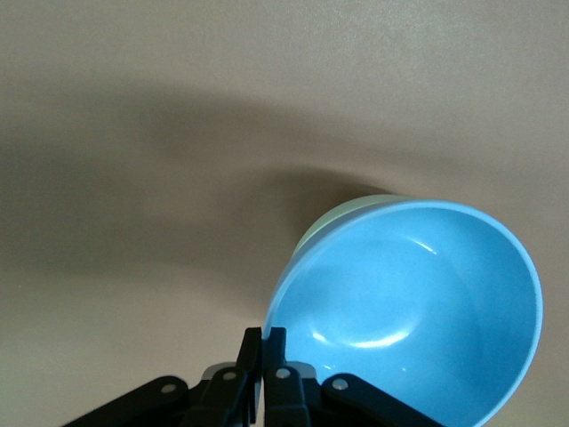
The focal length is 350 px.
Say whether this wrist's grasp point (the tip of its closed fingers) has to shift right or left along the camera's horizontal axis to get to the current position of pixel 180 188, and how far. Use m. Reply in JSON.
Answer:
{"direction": "left", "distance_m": 0.065}

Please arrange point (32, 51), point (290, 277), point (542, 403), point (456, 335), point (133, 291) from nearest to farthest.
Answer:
point (290, 277) → point (456, 335) → point (32, 51) → point (133, 291) → point (542, 403)

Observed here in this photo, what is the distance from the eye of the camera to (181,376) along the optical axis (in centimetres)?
31.5

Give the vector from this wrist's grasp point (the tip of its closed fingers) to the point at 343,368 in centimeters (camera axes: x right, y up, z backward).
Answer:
(4.2, -2.2, -2.8)

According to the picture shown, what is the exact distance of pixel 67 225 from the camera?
256 millimetres

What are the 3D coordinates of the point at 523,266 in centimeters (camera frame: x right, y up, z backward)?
(10.8, -2.2, -15.7)

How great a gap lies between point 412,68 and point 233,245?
17.3 centimetres

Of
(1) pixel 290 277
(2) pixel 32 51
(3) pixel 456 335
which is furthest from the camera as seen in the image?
(2) pixel 32 51

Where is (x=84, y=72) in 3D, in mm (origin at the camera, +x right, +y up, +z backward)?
(-127, 90, -213)

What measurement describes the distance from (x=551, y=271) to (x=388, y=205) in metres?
0.221

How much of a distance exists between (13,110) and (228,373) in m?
0.225

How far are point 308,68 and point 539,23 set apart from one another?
139mm

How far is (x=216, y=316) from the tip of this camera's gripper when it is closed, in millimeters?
140

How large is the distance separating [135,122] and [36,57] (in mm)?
66

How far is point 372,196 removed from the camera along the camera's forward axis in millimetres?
236

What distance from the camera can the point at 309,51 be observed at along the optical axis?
0.686 feet

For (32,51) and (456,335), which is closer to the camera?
(456,335)

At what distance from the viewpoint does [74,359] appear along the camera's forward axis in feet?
1.023

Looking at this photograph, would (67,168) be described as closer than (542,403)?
Yes

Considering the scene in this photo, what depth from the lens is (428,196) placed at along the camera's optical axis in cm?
24.9

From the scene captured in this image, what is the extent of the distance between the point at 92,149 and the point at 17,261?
0.119 m

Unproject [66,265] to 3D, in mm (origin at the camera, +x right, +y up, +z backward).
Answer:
(-175, -38, -271)

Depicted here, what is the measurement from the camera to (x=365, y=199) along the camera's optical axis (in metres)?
0.230

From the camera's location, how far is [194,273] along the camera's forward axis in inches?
10.84

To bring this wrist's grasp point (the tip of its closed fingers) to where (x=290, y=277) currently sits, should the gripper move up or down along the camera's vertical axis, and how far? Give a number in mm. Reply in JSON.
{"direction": "up", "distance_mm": 38}

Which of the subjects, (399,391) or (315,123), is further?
(315,123)

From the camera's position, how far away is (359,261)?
0.185 m
